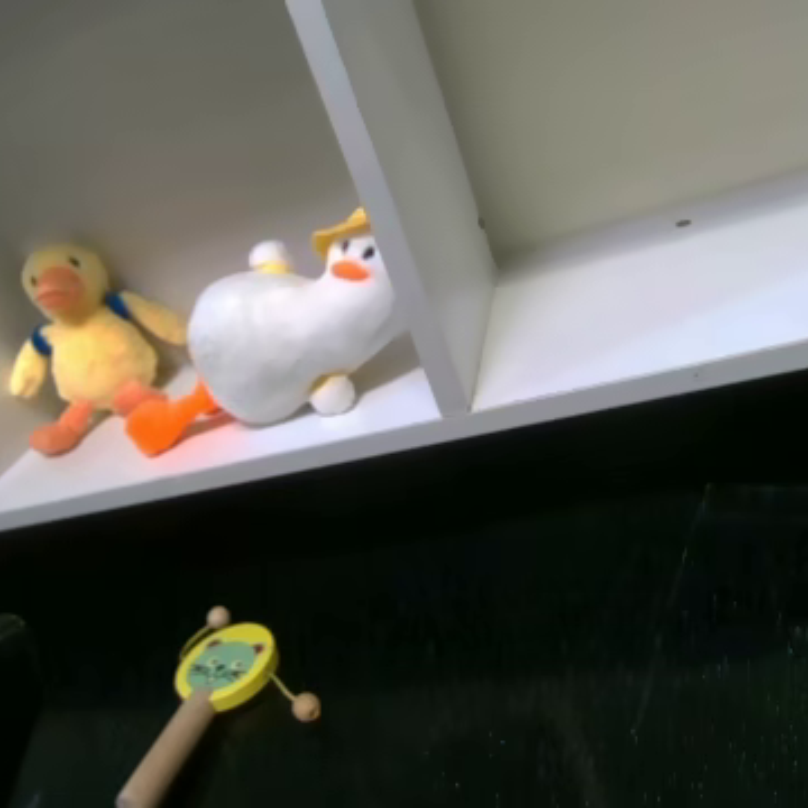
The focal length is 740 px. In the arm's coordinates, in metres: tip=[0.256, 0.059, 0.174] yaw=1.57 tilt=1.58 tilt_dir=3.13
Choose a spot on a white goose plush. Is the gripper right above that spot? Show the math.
White goose plush: pixel (286, 328)
Going straight down, the gripper lands: below the picture
Error right in the picture ≈ -0.068 m
Error up in the picture ≈ 0.248 m
Picture right, in the arm's axes = (cos(yaw), sin(yaw)) = (cos(1.57), sin(1.57)) = (0.001, 1.000)
Picture up, in the arm's axes = (-sin(yaw), cos(yaw)) = (-1.000, 0.001)
Move = error right * picture right + error up * picture up = -0.068 * (0.001, 1.000) + 0.248 * (-1.000, 0.001) = (-0.248, -0.068) m
Target = tip + move = (0.256, 0.059) + (-0.248, -0.068) = (0.008, -0.009) m
Length of the move = sqrt((-0.248)^2 + (-0.068)^2) = 0.257 m
Lined up (within 0.02 m)? 0.257 >= 0.02, so no
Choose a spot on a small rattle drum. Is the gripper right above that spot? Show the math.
Small rattle drum: pixel (230, 652)
Going straight down, the gripper lands: below the picture
Error right in the picture ≈ -0.150 m
Error up in the picture ≈ 0.191 m
Picture right, in the arm's axes = (cos(yaw), sin(yaw)) = (cos(1.57), sin(1.57)) = (0.001, 1.000)
Picture up, in the arm's axes = (-sin(yaw), cos(yaw)) = (-1.000, 0.001)
Move = error right * picture right + error up * picture up = -0.150 * (0.001, 1.000) + 0.191 * (-1.000, 0.001) = (-0.191, -0.150) m
Target = tip + move = (0.256, 0.059) + (-0.191, -0.150) = (0.065, -0.091) m
Length of the move = sqrt((-0.191)^2 + (-0.150)^2) = 0.243 m
Lined up (within 0.02 m)? 0.243 >= 0.02, so no
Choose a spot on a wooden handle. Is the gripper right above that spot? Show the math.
Wooden handle: pixel (155, 773)
Going straight down, the gripper lands: below the picture
Error right in the picture ≈ -0.166 m
Error up in the picture ≈ 0.124 m
Picture right, in the arm's axes = (cos(yaw), sin(yaw)) = (cos(1.57), sin(1.57)) = (0.001, 1.000)
Picture up, in the arm's axes = (-sin(yaw), cos(yaw)) = (-1.000, 0.001)
Move = error right * picture right + error up * picture up = -0.166 * (0.001, 1.000) + 0.124 * (-1.000, 0.001) = (-0.124, -0.166) m
Target = tip + move = (0.256, 0.059) + (-0.124, -0.166) = (0.132, -0.107) m
Length of the move = sqrt((-0.124)^2 + (-0.166)^2) = 0.207 m
Lined up (within 0.02 m)? 0.207 >= 0.02, so no
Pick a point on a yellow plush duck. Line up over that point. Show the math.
Yellow plush duck: pixel (95, 349)
Going straight down, the gripper lands: below the picture
Error right in the picture ≈ -0.215 m
Error up in the picture ≈ 0.349 m
Picture right, in the arm's axes = (cos(yaw), sin(yaw)) = (cos(1.57), sin(1.57)) = (0.001, 1.000)
Picture up, in the arm's axes = (-sin(yaw), cos(yaw)) = (-1.000, 0.001)
Move = error right * picture right + error up * picture up = -0.215 * (0.001, 1.000) + 0.349 * (-1.000, 0.001) = (-0.349, -0.215) m
Target = tip + move = (0.256, 0.059) + (-0.349, -0.215) = (-0.093, -0.156) m
Length of the move = sqrt((-0.349)^2 + (-0.215)^2) = 0.410 m
Already lined up (within 0.02 m)? 0.410 >= 0.02, so no
